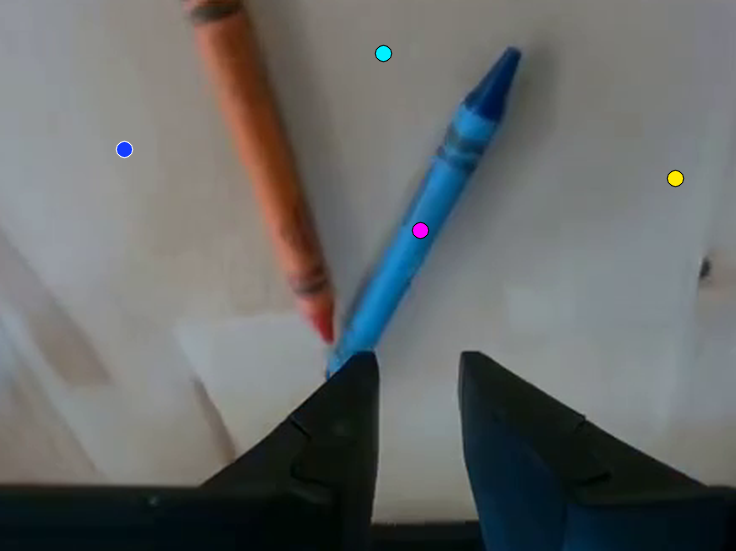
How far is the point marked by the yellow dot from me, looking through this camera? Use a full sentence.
The point marked by the yellow dot lies at roughly 11 centimetres from the camera.
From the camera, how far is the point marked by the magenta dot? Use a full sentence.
The estimated depth of the point marked by the magenta dot from the camera is 12 centimetres.
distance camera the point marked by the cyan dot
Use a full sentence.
The point marked by the cyan dot lies at roughly 10 centimetres from the camera.
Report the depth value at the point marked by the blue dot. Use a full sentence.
The range from the camera to the point marked by the blue dot is 12 centimetres.
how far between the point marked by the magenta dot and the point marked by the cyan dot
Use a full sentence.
The direct distance between the point marked by the magenta dot and the point marked by the cyan dot works out to 4 centimetres.
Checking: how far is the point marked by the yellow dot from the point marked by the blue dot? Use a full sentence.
The point marked by the blue dot lies at a distance from the point marked by the yellow dot of about 12 centimetres.
